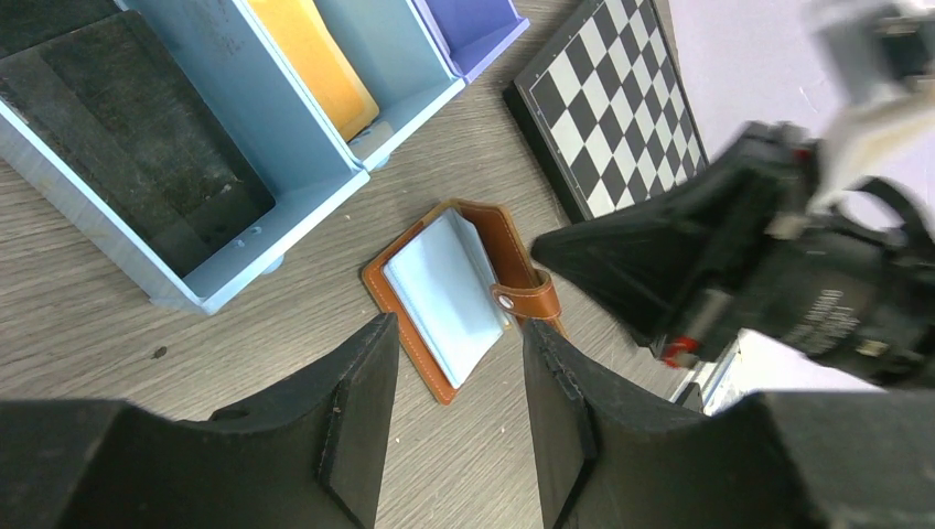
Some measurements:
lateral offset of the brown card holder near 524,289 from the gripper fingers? For the brown card holder near 524,289: 3.5 cm right.
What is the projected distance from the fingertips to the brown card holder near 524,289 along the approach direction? I'd say 7.9 cm.
